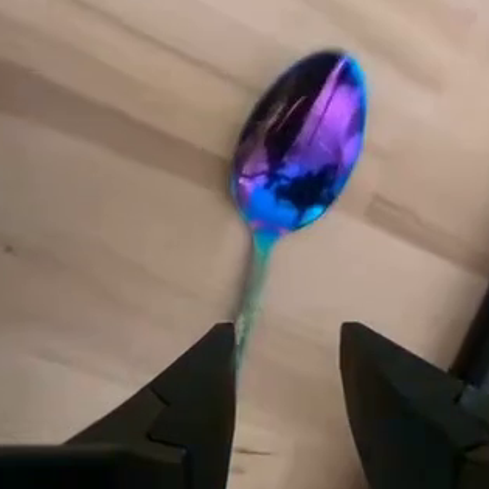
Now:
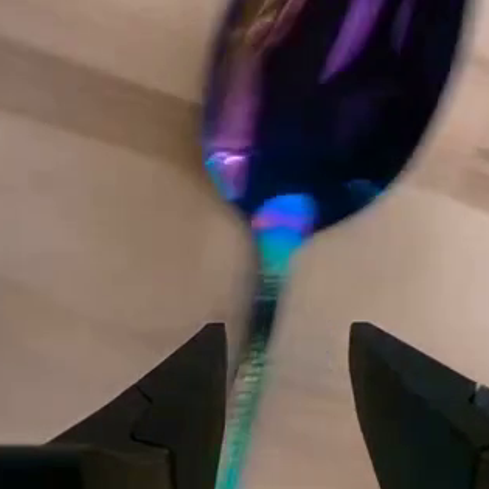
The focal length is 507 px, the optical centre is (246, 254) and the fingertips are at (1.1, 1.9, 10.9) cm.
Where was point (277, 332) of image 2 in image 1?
[261, 292]
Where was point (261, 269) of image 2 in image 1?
[254, 253]
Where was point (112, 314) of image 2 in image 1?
[166, 275]
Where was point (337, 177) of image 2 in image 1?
[303, 203]
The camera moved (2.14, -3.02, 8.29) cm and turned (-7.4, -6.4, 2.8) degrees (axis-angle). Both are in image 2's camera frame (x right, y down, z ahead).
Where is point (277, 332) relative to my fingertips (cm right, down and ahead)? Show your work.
In image 1: (261, 292)
Lens distortion: small
Corrected for the turn = (261, 292) rotated by (7.4, 6.4, -2.8) degrees = (318, 224)
Parallax in y = 224 - 332 = -108 px
Pixels from centre = 224 - 254 = -30 px
Depth = (focal length · move down - pixels from centre · move ahead) / parallax = (507 · (-3.02) - (-30) · 8.29) / (-108) = (-1531.14 - (-248.7)) / (-108) = -1282.44 / (-108) = 11.9 cm
Right of the camera = (x - centre x) · depth / focal length = (277 - 246) · 11.9 / 507 = 0.7 cm
Down from the camera = (y - centre y) · depth / focal length = (332 - 254) · 11.9 / 507 = 1.8 cm
Offset = (right, down, depth) - fingertips = (0.7, 1.8, 11.9) - (1.1, 1.9, 10.9) = (-0.4, -0.1, 1.0) cm
Would closing now pinch that exact spot? maybe
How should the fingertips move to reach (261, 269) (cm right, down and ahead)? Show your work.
In image 1: (254, 253)
Lens distortion: small
Corrected for the turn = (254, 253) rotated by (7.4, 6.4, -2.8) degrees = (310, 185)
Parallax in y = 185 - 269 = -84 px
Pixels from centre = 185 - 254 = -69 px
Depth = (focal length · move down - pixels from centre · move ahead) / parallax = (507 · (-3.02) - (-69) · 8.29) / (-84) = (-1531.14 - (-572.01)) / (-84) = -959.13 / (-84) = 11.4 cm
Right of the camera = (x - centre x) · depth / focal length = (261 - 246) · 11.4 / 507 = 0.3 cm
Down from the camera = (y - centre y) · depth / focal length = (269 - 254) · 11.4 / 507 = 0.3 cm
Offset = (right, down, depth) - fingertips = (0.3, 0.3, 11.4) - (1.1, 1.9, 10.9) = (-0.8, -1.6, 0.5) cm
Would closing now pinch that exact spot? maybe
